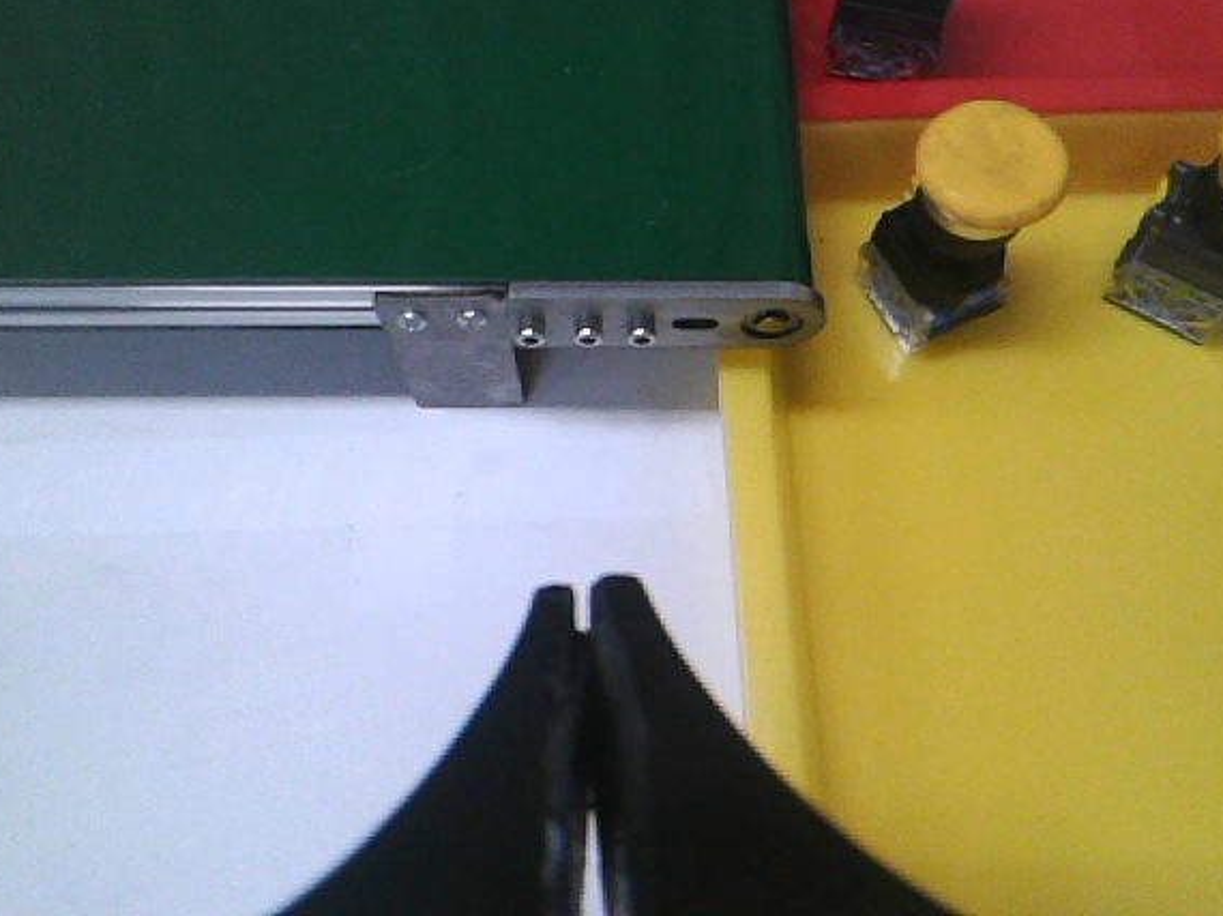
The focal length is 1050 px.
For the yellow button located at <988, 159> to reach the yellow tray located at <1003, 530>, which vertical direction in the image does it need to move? down
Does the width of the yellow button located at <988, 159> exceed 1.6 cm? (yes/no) yes
